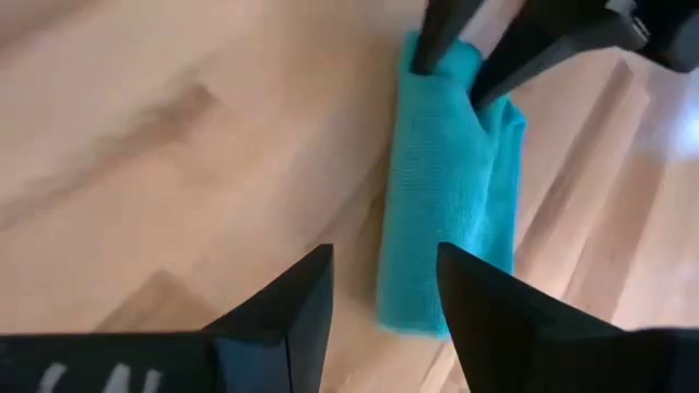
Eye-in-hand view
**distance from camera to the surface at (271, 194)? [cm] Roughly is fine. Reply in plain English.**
Seen from the camera, the surface at (271, 194) lies at a depth of 15 cm.

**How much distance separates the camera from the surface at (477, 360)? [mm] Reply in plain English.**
Seen from the camera, the surface at (477, 360) lies at a depth of 78 mm.

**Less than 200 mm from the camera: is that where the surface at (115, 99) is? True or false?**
True

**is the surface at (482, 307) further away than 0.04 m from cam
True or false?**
True

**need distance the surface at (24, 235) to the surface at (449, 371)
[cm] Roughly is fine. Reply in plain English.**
From the surface at (24, 235) to the surface at (449, 371) it is 18 cm.

